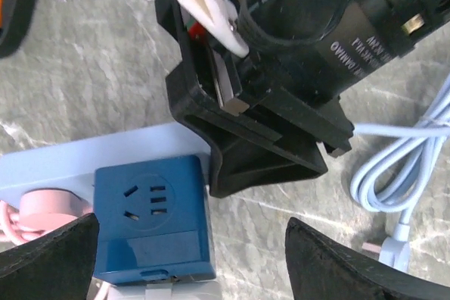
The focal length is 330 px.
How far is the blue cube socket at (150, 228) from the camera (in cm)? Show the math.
Actual span ≈ 6.3 cm
Endpoints: (145, 161), (155, 280)
Span in pixels = sqrt((155 - 145)^2 + (280 - 161)^2) = 119 px
Distance from the camera = focal length * actual span / span in pixels = 330 * 6.3 / 119 = 17.5 cm
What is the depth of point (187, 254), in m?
0.156
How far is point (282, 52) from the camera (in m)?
0.117
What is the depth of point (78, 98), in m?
0.316
